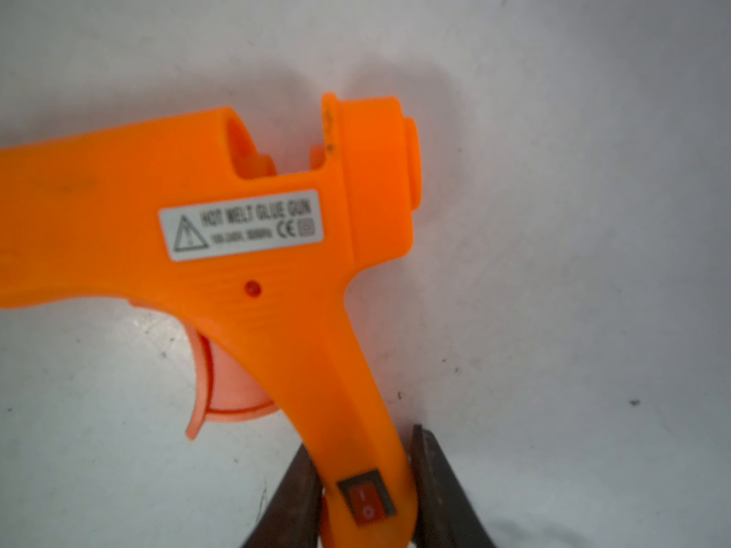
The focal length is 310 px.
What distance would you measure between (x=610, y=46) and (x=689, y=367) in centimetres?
8.9

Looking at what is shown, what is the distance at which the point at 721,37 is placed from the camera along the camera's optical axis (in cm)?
6.8

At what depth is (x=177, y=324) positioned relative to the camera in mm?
83

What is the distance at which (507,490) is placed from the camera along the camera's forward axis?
102 mm

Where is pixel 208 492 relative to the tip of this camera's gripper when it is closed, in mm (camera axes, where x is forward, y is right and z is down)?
(4, -53, 14)

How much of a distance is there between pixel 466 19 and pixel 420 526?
0.114m

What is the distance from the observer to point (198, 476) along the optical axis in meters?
0.097

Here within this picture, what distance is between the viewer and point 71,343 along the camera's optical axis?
83mm

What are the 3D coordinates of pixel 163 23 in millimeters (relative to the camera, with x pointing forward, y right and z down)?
(64, -41, -48)

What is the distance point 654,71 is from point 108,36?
120 millimetres

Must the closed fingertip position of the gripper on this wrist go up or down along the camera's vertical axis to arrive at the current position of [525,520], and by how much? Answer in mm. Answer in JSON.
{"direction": "down", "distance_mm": 29}

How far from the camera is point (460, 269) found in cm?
8.1

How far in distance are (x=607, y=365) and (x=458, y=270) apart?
55 mm

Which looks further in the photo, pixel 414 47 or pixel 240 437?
pixel 240 437

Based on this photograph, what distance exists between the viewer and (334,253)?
6.2cm

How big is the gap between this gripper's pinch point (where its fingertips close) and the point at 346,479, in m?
0.027

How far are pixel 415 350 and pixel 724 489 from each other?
122mm

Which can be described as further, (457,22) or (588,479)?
(588,479)

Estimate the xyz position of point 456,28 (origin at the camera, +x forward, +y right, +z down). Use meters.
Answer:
(0.066, 0.020, -0.050)

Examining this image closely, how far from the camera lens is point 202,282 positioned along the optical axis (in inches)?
2.43

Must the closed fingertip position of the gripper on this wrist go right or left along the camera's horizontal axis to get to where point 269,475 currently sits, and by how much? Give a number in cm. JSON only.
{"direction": "left", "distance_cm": 3.3}

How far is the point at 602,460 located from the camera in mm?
99

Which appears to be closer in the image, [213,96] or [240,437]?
[213,96]

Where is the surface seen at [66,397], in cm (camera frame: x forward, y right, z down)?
(8.7, -8.3, 3.2)

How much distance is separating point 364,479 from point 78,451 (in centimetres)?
8.7
